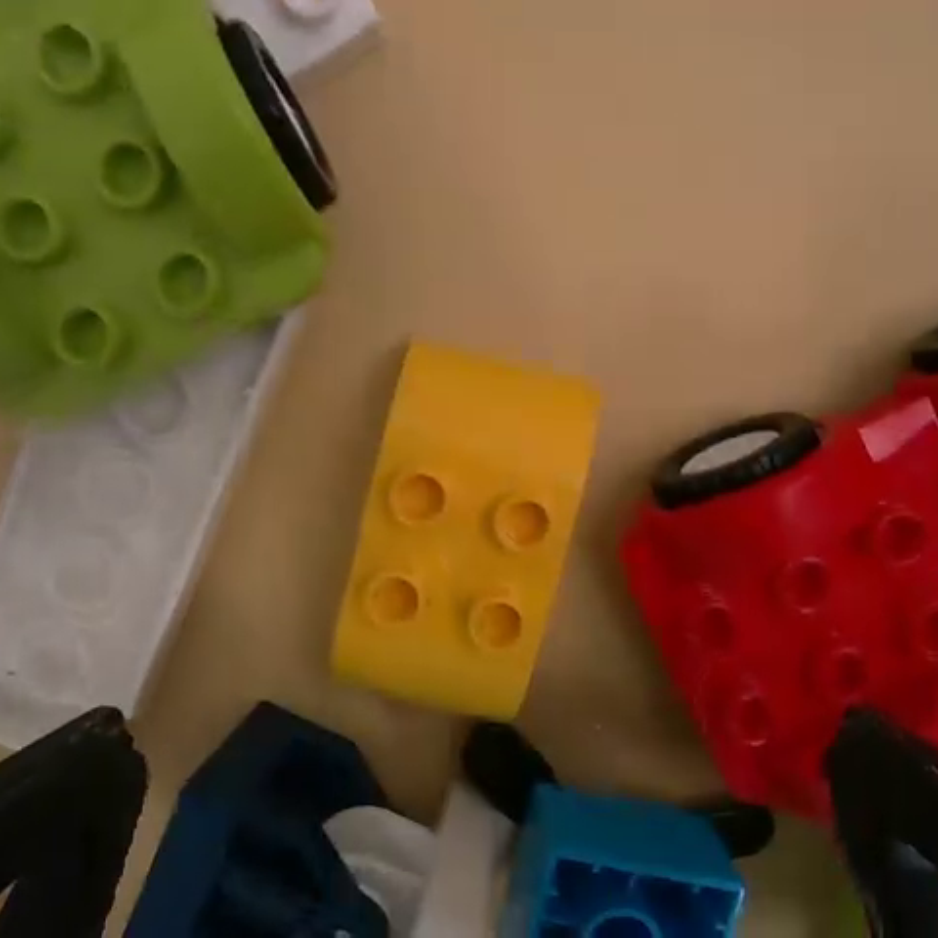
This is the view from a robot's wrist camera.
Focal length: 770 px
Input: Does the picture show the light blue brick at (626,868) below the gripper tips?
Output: yes
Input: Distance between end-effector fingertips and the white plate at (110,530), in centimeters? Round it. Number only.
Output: 7
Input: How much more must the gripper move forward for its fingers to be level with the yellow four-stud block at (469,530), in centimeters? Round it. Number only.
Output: 3
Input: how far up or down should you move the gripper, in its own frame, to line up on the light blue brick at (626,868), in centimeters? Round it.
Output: down 3
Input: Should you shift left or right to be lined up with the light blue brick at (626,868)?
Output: right
